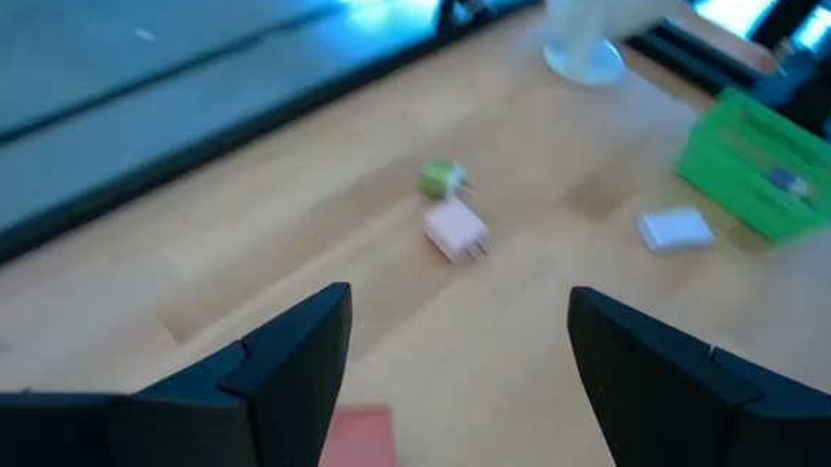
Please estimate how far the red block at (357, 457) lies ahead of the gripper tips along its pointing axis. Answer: About 11.1 centimeters along the axis.
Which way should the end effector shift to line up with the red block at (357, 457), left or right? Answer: For the red block at (357, 457), it's left.
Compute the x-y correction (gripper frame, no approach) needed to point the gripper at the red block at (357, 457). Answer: Go 4.4 centimeters left and 16.5 centimeters down.
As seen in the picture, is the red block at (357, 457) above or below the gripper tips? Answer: The red block at (357, 457) appears below the gripper tips in the picture.
